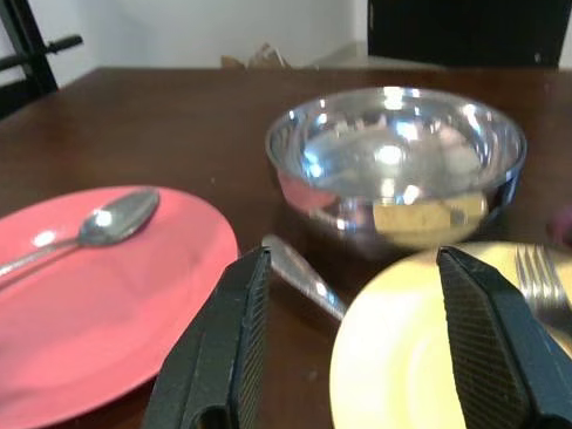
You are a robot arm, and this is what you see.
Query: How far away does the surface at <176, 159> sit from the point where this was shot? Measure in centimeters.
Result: The depth is 46.2 centimeters.
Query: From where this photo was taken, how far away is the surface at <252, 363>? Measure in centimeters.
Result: The surface at <252, 363> sits about 8.0 centimeters away.
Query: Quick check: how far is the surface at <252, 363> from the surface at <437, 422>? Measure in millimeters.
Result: My estimate is 161 millimeters.
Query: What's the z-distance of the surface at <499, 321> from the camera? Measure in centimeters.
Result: Estimated at 7.8 centimeters.
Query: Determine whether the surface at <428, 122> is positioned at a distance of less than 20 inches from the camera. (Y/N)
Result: Y
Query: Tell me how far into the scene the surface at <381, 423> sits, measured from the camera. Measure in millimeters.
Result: Estimated at 201 millimeters.
